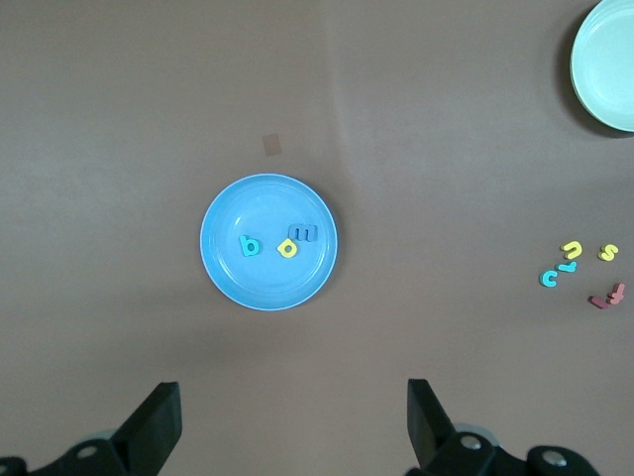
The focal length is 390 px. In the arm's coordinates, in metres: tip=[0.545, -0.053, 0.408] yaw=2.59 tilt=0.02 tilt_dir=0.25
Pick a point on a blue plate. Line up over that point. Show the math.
Blue plate: at (263, 210)
Spot straight below the gripper: (317, 255)
Error right in the image ~ -0.079 m
Error up in the image ~ 0.068 m
Image right, in the arm's axes = (cos(yaw), sin(yaw)) = (cos(2.59), sin(2.59)) = (-0.852, 0.524)
Image up, in the arm's axes = (-sin(yaw), cos(yaw)) = (-0.524, -0.852)
Move = error right * image right + error up * image up = -0.079 * (-0.852, 0.524) + 0.068 * (-0.524, -0.852) = (0.032, -0.099) m
Target = tip + move = (0.545, -0.053) + (0.032, -0.099) = (0.577, -0.152) m
Distance to move = sqrt(0.032**2 + (-0.099)**2) = 0.104 m
Already lined up (within 0.02 m)? 0.104 >= 0.02, so no
